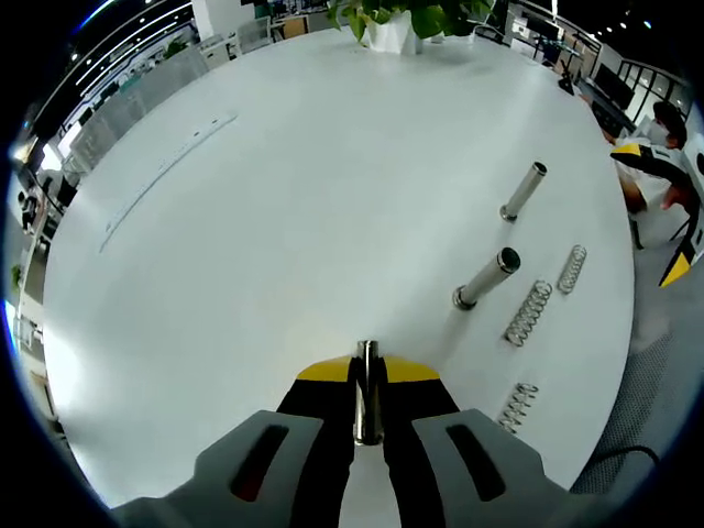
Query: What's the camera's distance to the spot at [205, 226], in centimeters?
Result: 16.9
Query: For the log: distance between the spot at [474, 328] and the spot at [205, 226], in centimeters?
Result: 22.2
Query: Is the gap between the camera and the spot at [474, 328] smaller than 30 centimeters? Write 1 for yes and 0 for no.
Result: 1
